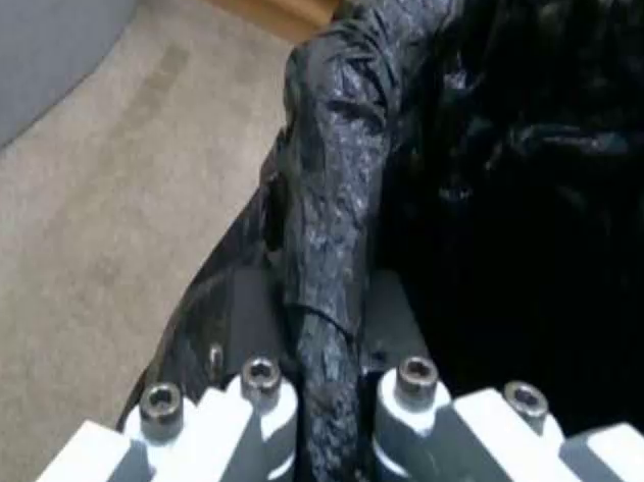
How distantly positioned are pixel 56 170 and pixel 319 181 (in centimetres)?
64.0

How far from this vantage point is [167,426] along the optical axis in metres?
0.08

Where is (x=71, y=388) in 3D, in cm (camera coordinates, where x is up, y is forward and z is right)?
(-11.3, 47.8, -25.4)

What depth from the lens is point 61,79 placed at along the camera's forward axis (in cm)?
70.1

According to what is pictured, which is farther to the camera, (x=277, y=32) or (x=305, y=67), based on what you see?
(x=277, y=32)

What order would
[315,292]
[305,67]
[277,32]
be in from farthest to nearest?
[277,32], [305,67], [315,292]

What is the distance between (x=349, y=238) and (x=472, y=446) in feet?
0.14

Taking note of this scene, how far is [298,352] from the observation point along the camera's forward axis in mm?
98

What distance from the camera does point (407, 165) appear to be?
173 millimetres

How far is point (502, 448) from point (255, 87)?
36.78 inches

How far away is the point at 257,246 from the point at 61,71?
694 millimetres

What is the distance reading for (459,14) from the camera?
0.15m

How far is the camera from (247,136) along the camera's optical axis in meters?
0.86

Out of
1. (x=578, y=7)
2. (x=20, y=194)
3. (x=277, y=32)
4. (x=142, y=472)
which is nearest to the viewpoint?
(x=142, y=472)

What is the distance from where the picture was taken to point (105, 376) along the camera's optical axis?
500 mm

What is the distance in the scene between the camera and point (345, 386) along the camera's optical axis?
0.10 m

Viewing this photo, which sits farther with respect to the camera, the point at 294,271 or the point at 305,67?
the point at 305,67

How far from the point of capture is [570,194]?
201 mm

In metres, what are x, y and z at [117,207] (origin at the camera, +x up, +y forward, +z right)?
(0.034, 0.644, -0.274)

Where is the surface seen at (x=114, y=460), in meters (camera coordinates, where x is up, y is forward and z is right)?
(-0.026, 0.073, -0.032)

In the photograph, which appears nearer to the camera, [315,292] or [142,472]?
[142,472]

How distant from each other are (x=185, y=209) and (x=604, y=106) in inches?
23.05
